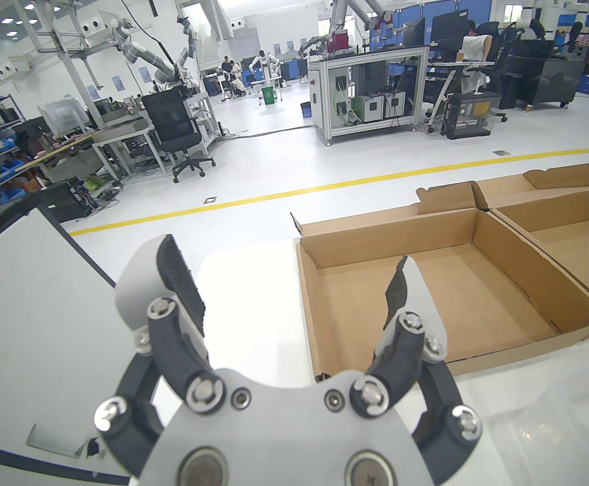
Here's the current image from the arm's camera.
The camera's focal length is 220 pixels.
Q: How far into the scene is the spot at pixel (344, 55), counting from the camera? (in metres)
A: Close to 2.360 metres.
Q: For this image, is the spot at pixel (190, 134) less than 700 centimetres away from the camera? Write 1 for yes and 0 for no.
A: 1
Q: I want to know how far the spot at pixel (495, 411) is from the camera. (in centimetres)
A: Its depth is about 20.7 centimetres.
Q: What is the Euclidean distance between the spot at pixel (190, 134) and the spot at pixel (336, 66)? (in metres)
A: I get 1.914 metres.
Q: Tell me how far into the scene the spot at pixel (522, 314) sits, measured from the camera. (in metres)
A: Its depth is about 0.272 metres.
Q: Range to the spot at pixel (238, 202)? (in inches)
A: 85.5 inches, roughly.
